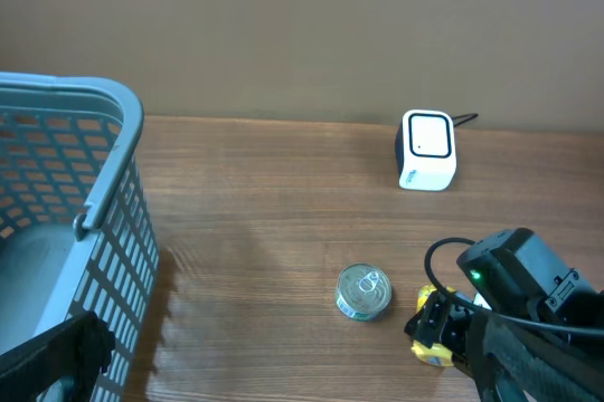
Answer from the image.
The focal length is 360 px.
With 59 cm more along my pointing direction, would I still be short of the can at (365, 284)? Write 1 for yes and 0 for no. 0
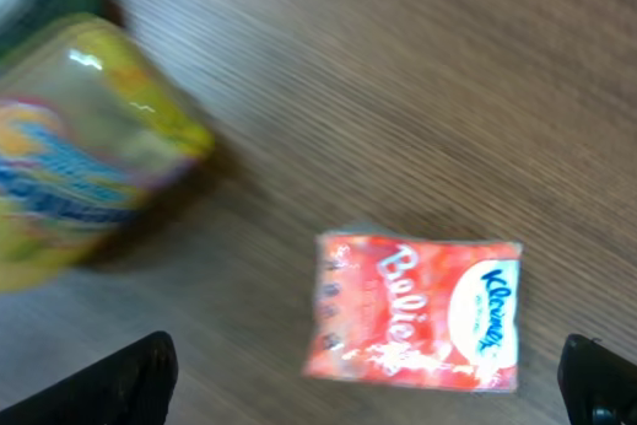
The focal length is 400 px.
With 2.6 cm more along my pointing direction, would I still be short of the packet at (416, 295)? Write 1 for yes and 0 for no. 1
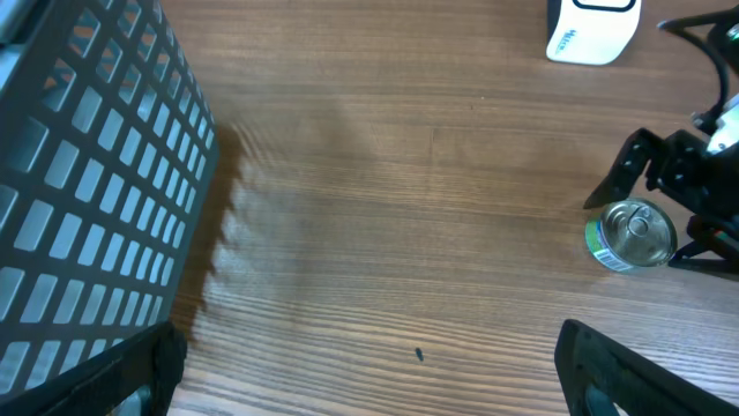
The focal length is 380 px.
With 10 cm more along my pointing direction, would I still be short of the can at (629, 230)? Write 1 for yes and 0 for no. 1
